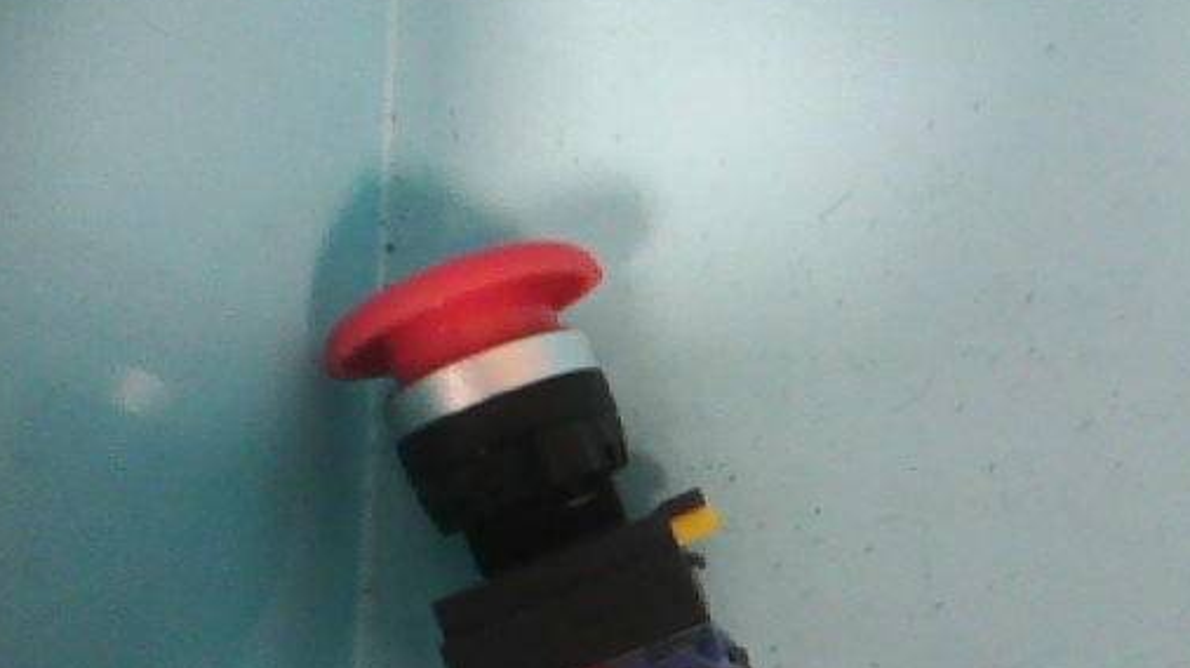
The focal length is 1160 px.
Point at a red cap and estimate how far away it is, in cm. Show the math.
Position in the image: (483, 299)
Edges: (327, 359), (596, 260)
Span in pixels = sqrt((596 - 327)^2 + (359 - 260)^2) = 287 px
True span ≈ 3.7 cm
Distance = focal length * true span / span in pixels = 1160 * 3.7 / 287 = 15.0 cm
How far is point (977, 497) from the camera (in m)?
0.180
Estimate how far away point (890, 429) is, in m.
0.180
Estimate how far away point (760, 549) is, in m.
0.180
